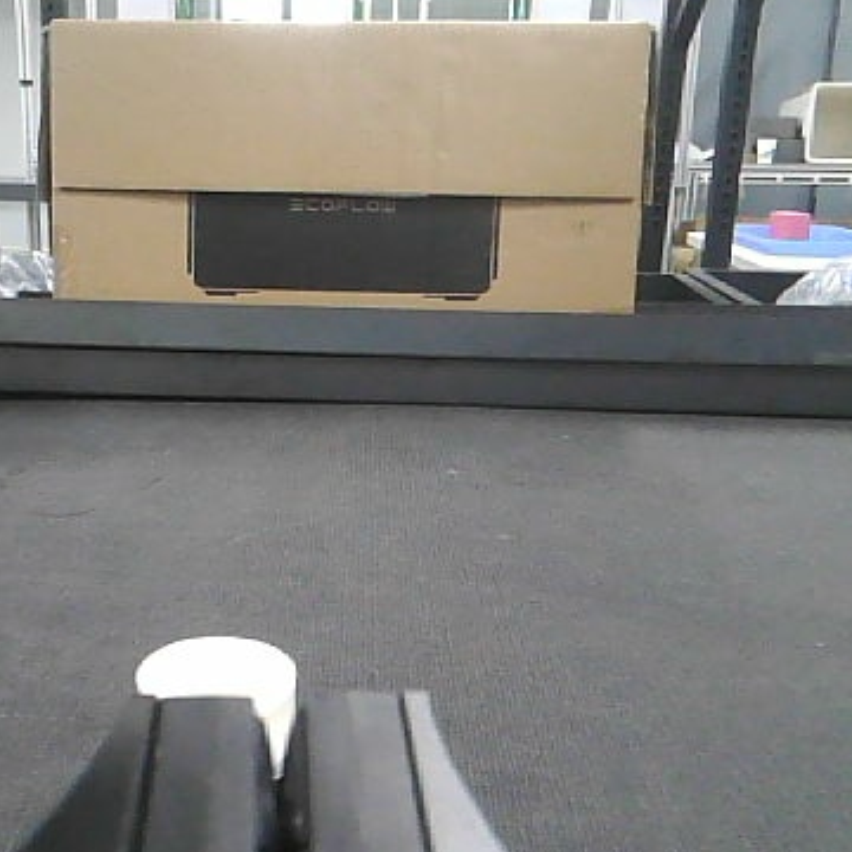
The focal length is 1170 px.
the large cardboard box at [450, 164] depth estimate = 88.2 cm.
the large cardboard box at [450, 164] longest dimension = 44.5 cm.
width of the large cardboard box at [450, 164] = 20.7 cm.
